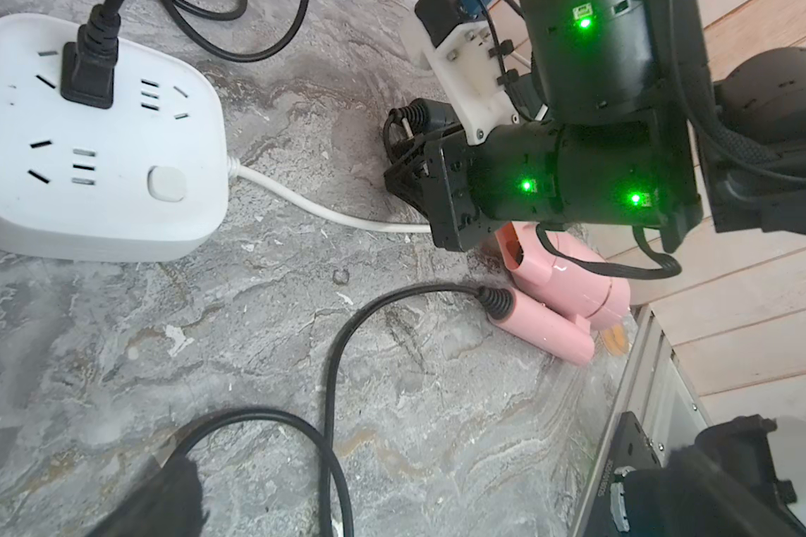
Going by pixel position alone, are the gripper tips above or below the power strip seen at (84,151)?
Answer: below
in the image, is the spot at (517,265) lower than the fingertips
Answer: no
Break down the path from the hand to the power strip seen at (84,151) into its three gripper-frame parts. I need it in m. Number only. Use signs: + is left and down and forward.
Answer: +0.144, -0.018, +0.121
